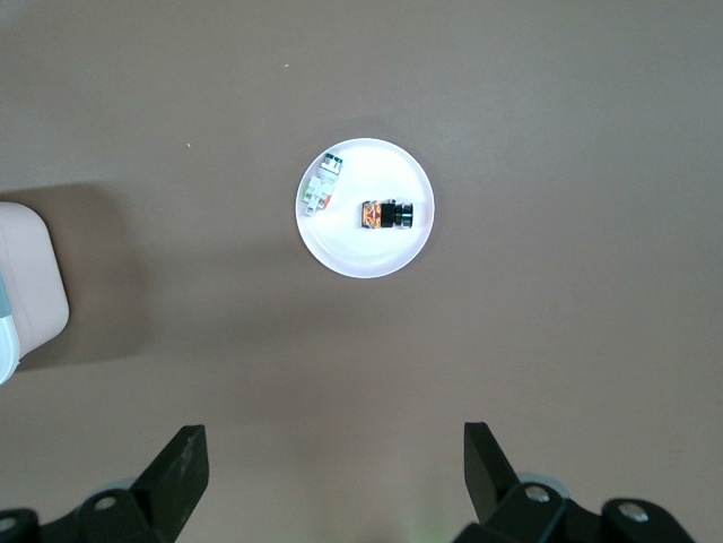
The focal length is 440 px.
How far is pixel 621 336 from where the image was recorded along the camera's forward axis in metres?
0.625

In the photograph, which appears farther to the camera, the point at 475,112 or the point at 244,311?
the point at 244,311

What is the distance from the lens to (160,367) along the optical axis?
2.127 ft

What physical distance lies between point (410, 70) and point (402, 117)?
58 mm

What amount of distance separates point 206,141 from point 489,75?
0.383 metres

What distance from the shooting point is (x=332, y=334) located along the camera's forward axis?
0.633m

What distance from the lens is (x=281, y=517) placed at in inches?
27.37

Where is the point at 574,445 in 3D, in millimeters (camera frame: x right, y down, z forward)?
(320, 261, 660)

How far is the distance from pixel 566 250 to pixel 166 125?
1.869ft

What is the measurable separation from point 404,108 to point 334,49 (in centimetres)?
11.6

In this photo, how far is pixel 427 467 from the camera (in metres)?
0.672

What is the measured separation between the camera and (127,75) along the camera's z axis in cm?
56.9

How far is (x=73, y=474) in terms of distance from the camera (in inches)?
27.05

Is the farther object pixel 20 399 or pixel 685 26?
pixel 20 399

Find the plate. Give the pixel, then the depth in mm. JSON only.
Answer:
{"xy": [362, 253], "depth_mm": 607}

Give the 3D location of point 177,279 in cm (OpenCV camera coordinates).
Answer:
(-26.6, 1.0, 62.2)

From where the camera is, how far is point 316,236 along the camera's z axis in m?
0.598

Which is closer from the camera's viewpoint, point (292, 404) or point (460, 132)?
point (460, 132)
